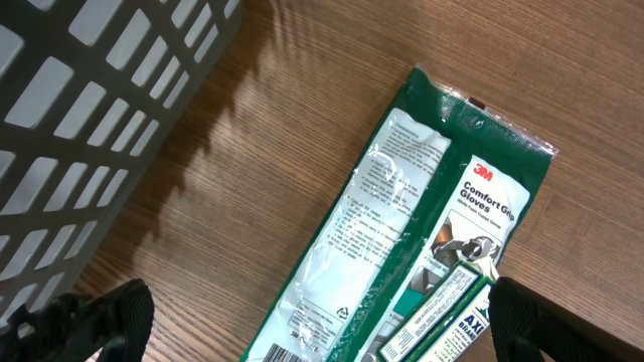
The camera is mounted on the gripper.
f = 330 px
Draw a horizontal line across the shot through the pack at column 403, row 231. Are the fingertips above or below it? Below
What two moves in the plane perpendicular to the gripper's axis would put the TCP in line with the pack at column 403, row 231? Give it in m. Right 0.058m, down 0.065m
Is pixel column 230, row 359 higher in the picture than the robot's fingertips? No
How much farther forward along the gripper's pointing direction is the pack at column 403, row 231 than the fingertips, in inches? 5.0in
